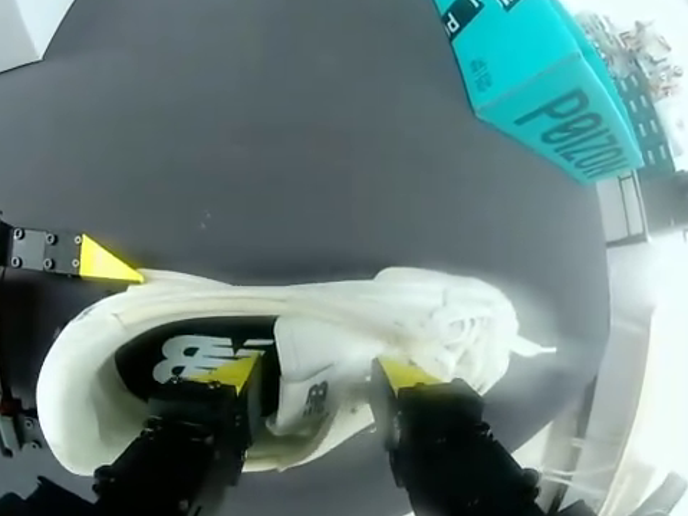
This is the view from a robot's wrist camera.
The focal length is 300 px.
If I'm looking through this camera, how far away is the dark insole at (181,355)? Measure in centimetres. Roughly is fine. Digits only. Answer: 13
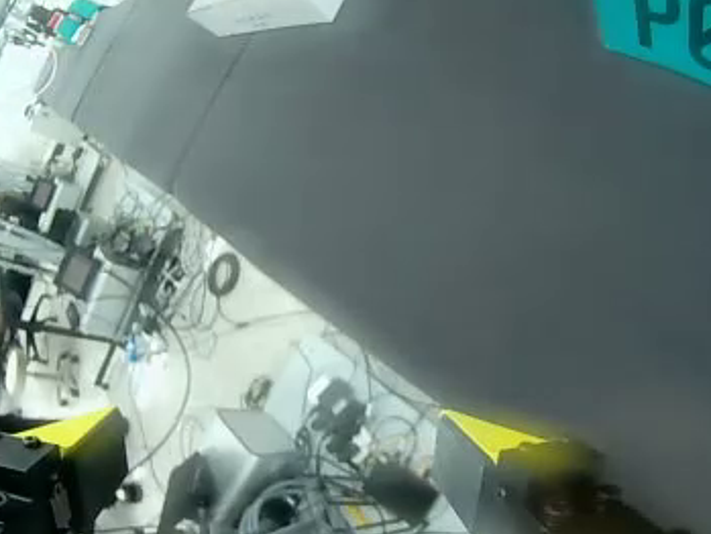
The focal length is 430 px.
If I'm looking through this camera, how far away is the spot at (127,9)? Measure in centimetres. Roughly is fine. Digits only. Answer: 153
